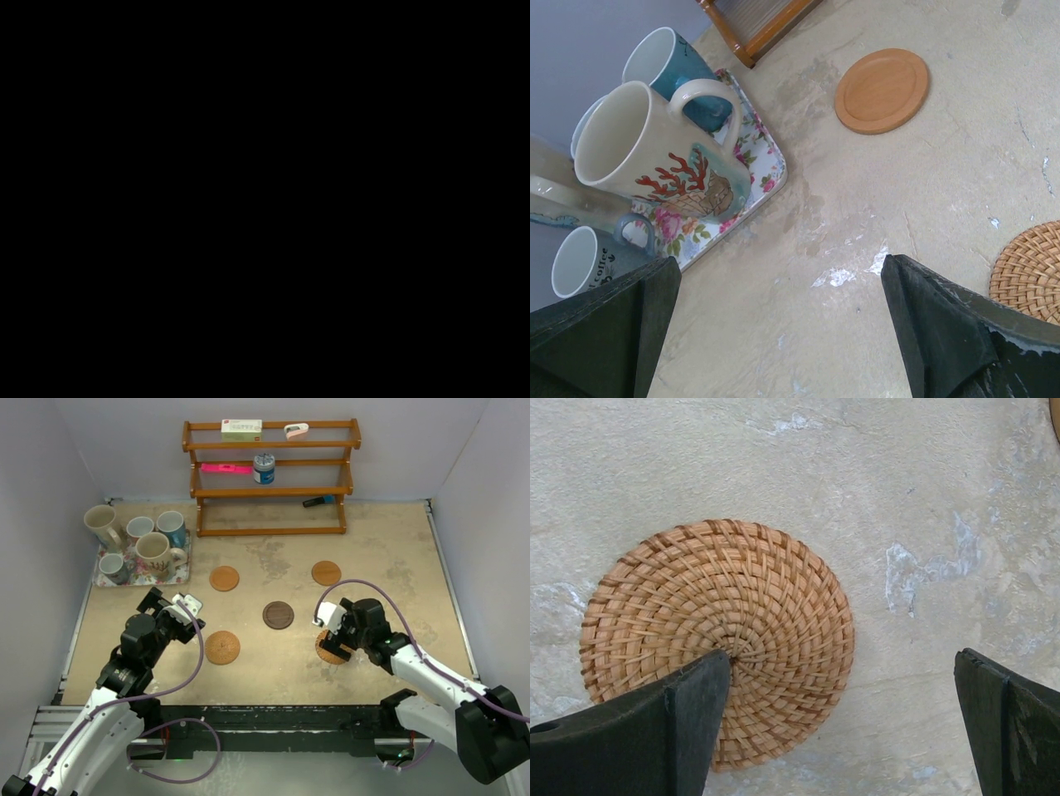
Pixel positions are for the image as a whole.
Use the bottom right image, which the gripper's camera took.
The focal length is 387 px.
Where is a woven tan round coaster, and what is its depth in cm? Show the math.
Position in the image: (729, 606)
Edge pixels: (608, 572), (839, 700)
Apparent span = √((839 − 608)² + (700 − 572)²) = 264 px
Physical span ≈ 10.8 cm
Distance = focal length × physical span / apparent span = 387 × 10.8 / 264 = 15.8 cm
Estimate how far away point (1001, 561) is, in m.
0.204
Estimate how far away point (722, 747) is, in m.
0.164
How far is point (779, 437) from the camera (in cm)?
14.9
